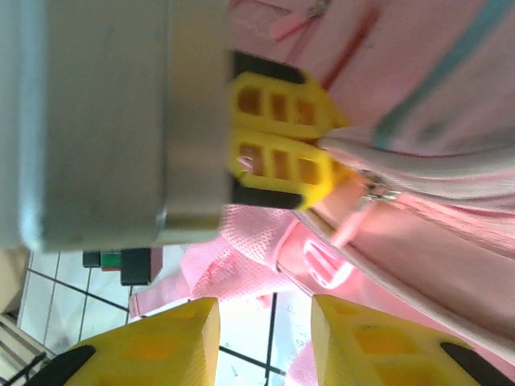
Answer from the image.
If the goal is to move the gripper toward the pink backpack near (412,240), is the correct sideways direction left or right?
right
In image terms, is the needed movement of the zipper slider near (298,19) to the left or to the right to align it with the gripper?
left
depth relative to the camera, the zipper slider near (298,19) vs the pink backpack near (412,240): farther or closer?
farther
